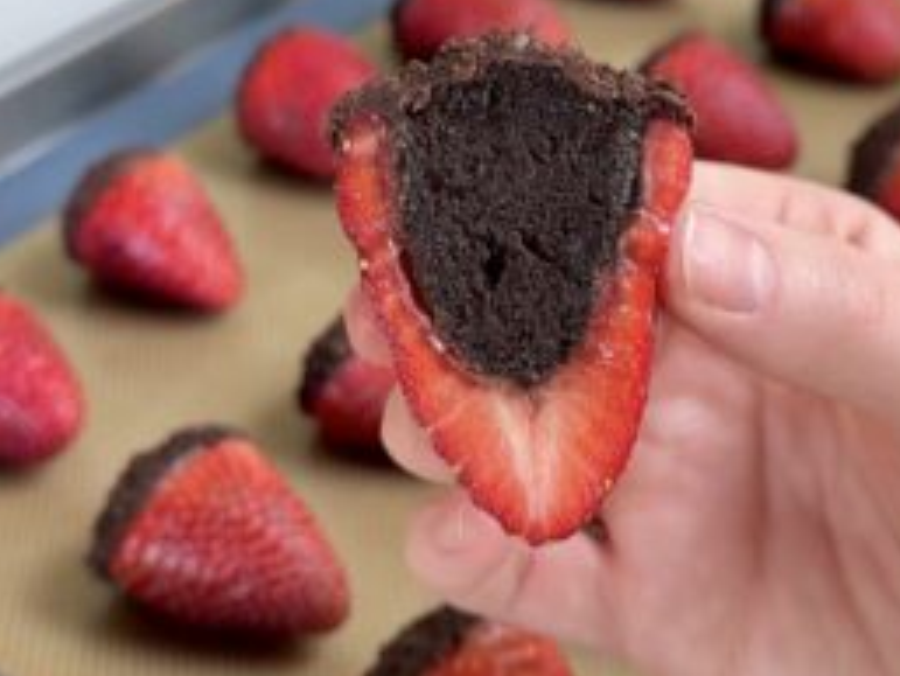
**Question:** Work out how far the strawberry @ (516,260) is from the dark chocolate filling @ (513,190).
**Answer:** 0.7 cm

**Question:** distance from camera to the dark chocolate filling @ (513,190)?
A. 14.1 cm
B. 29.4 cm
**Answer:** B. 29.4 cm

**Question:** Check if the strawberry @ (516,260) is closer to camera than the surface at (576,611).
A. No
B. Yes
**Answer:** B. Yes

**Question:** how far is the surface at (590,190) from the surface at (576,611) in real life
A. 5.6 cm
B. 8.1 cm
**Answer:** B. 8.1 cm

